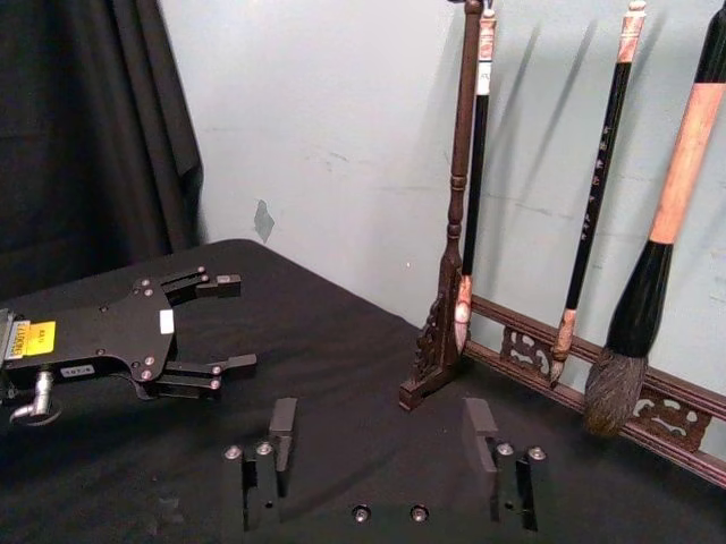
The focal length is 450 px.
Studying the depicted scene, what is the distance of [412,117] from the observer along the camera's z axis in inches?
17.93

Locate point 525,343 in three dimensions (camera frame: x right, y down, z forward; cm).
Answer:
(13.2, 5.7, 35.6)

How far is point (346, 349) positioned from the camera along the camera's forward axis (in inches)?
19.64

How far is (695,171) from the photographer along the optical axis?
0.226 metres

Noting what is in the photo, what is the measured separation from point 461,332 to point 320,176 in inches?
12.75

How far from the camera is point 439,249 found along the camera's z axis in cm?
48.4

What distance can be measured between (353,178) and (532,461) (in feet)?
1.520

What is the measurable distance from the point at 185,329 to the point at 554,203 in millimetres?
436

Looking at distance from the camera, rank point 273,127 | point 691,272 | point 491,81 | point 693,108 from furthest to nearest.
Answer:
1. point 273,127
2. point 491,81
3. point 691,272
4. point 693,108

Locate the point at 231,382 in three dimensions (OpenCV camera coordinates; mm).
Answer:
(-130, 112, 452)

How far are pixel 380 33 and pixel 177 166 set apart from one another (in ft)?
1.993

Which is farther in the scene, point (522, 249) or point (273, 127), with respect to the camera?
point (273, 127)

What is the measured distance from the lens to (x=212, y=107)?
788mm

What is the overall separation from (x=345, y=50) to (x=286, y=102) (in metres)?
0.145

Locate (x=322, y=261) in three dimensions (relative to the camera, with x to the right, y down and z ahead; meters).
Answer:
(-0.056, -0.017, 0.667)

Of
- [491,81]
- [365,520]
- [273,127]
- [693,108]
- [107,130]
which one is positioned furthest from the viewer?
[107,130]

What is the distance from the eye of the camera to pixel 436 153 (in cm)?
44.8

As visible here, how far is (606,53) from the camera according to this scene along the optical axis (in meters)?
0.302

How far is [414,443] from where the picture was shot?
37.6cm

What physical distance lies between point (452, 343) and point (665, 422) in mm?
165

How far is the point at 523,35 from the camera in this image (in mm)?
339

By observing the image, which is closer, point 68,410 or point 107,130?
point 68,410

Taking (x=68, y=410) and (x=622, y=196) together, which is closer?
(x=622, y=196)
